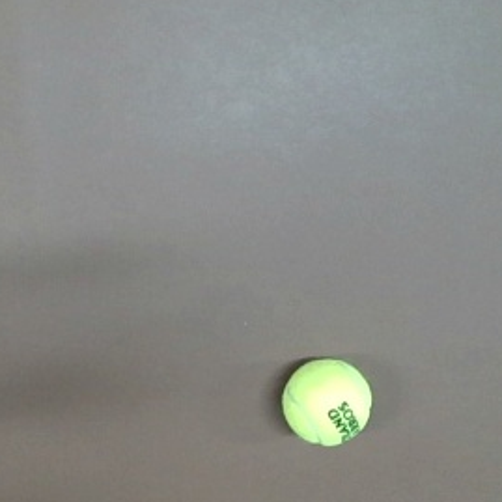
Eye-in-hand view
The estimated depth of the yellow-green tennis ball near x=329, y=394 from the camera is 55.1 centimetres.
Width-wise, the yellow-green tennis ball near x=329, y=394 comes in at 6.7 centimetres.
